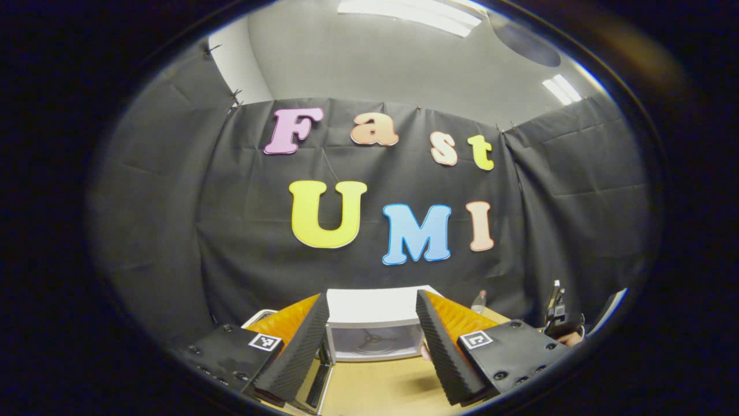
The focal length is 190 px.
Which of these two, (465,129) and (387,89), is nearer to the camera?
(465,129)

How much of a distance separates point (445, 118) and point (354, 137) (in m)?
0.655

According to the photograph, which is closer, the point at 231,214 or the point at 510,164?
the point at 231,214

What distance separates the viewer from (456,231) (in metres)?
0.892

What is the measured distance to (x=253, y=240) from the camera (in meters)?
0.690

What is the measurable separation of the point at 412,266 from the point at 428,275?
10.6cm

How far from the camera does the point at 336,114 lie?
0.878 m

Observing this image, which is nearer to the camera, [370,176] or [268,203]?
[268,203]

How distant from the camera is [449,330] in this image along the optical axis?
8.0cm

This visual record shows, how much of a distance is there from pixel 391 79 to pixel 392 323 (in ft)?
8.440

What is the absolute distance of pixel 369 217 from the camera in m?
0.824

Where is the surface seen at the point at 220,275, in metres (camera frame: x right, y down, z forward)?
(-0.708, 0.340, 0.613)

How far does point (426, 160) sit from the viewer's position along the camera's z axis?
921 mm

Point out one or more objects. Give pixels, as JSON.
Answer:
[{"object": "wooden table", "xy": [375, 387]}]

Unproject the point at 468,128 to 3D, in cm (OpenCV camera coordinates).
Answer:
(68.4, -65.9, 102.8)

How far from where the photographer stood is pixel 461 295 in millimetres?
825

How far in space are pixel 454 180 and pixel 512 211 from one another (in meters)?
0.469

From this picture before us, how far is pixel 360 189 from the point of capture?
32.81 inches
